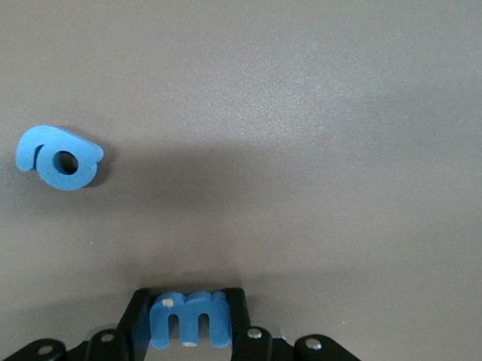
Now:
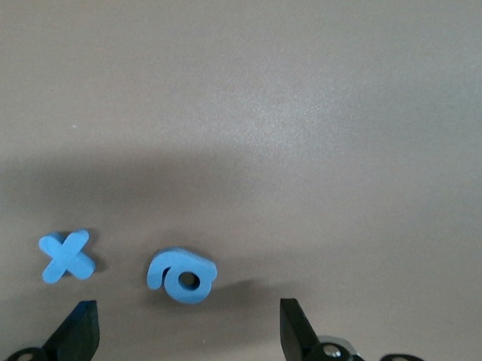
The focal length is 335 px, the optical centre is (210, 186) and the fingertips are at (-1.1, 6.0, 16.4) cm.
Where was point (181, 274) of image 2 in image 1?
[56, 154]
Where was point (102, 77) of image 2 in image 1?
out of view
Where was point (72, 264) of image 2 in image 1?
out of view
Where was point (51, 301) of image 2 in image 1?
out of view
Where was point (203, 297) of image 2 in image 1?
[84, 183]
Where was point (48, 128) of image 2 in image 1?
out of view
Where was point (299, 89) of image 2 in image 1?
out of view
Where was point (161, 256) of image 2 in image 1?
[33, 131]
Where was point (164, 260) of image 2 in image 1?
[36, 136]
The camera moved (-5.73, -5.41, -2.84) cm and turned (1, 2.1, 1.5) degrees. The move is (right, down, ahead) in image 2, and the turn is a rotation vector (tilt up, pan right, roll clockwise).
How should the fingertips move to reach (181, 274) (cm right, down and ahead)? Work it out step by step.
Same point in image 1: (56, 154)
Lens distortion: small
Corrected for the turn = (56, 154) rotated by (-1, -2.1, -1.5) degrees = (40, 164)
Parallax in x = 40 - 181 = -141 px
Pixels from centre = 40 - 210 = -170 px
Depth = (focal length × move right - pixels from centre × move ahead) / parallax = (335 × (-5.73) - (-170) × (-2.84)) / (-141) = (-1919.55 - 482.8) / (-141) = -2402.35 / (-141) = 17.0 cm
Right of the camera = (x - centre x) × depth / focal length = (181 - 210) × 17.0 / 335 = -1.5 cm
Down from the camera = (y - centre y) × depth / focal length = (274 - 186) × 17.0 / 335 = 4.5 cm
Offset = (right, down, depth) - fingertips = (-1.5, 4.5, 17.0) - (-1.1, 6.0, 16.4) = (-0.4, -1.5, 0.6) cm
Between the fingers? maybe
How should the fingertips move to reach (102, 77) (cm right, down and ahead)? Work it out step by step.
Same point in image 1: out of view, so can't triangulate
Depth ≈ 16.5 cm
Right of the camera = (x - centre x) × depth / focal length = (102 - 210) × 16.5 / 335 = -5.3 cm
Down from the camera = (y - centre y) × depth / focal length = (77 - 186) × 16.5 / 335 = -5.4 cm
Offset = (right, down, depth) - fingertips = (-5.3, -5.4, 16.5) - (-1.1, 6.0, 16.4) = (-4.2, -11.4, 0.1) cm
Between the fingers? no
